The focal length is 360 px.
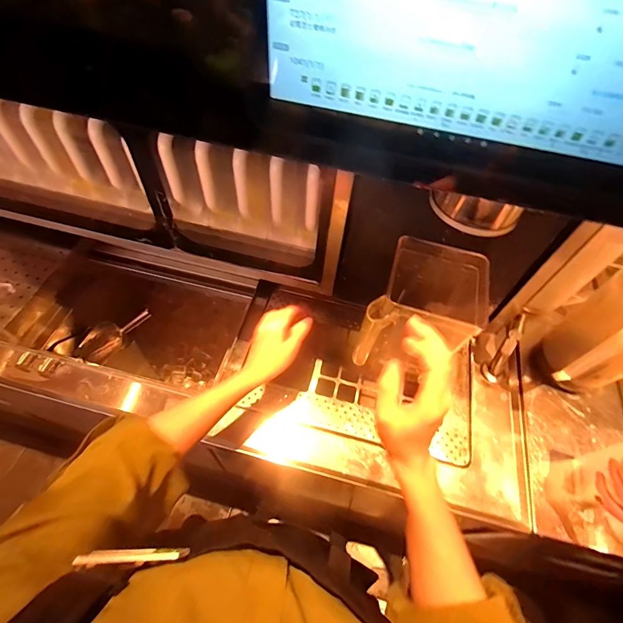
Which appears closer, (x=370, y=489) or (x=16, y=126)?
(x=370, y=489)

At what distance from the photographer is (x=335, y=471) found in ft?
1.912

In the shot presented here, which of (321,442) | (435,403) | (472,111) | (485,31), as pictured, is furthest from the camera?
(321,442)

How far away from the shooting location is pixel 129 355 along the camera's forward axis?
84.4 centimetres

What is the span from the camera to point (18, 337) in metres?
0.713

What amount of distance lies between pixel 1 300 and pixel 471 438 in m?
0.946

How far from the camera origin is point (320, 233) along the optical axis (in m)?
0.610

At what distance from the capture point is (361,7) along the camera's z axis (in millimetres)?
228

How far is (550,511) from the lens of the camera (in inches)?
21.62

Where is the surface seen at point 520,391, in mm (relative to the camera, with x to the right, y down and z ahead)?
(390, 148, 665)

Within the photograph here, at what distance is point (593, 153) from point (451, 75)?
0.119 m

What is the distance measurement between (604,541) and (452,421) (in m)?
0.255

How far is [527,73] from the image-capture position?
0.232 metres

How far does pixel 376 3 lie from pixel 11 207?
948 mm

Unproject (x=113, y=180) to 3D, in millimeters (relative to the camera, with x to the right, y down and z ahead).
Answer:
(-371, -245, 668)

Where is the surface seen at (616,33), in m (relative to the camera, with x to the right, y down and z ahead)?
(0.176, -0.160, 0.206)

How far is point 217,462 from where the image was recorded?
55.0cm

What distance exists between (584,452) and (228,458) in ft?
1.934

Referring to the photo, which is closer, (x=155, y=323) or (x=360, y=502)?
(x=360, y=502)

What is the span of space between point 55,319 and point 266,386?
1.705 ft

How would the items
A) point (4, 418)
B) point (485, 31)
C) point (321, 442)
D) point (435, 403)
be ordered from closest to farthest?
point (485, 31), point (435, 403), point (321, 442), point (4, 418)

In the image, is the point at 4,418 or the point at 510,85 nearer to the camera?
the point at 510,85

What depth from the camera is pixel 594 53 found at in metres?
0.215
